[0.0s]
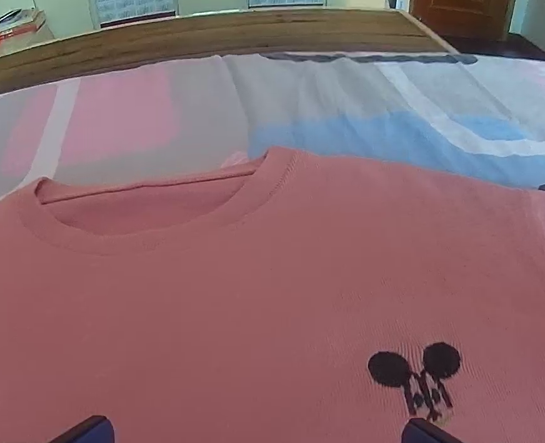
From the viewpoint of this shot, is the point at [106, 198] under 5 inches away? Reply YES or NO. NO.
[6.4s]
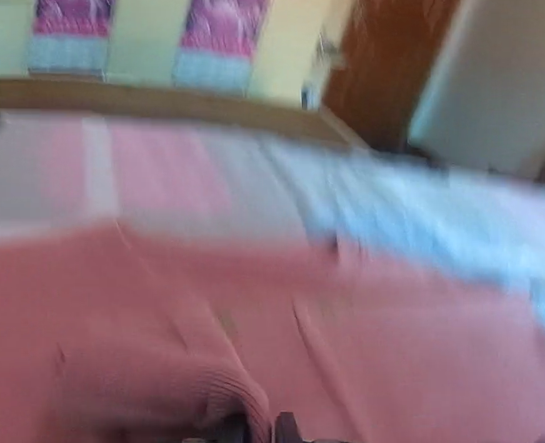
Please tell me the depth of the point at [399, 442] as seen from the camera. 8.4 inches.
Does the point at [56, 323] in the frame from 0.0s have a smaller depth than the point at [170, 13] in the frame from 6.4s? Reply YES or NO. YES.
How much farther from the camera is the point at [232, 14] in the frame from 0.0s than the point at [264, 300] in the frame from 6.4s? 65.2 inches.
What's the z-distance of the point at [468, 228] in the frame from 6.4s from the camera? 18.3 inches.
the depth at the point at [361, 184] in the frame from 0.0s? 10.4 inches.
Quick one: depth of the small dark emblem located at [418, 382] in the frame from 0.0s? 7.1 inches.
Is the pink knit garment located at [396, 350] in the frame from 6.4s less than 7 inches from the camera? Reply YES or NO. NO.
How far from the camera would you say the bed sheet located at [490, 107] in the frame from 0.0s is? 14.1 inches.
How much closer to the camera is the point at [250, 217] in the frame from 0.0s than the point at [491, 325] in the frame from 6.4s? 2.8 inches.
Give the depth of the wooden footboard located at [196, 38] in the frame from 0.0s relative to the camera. 64.8 inches.
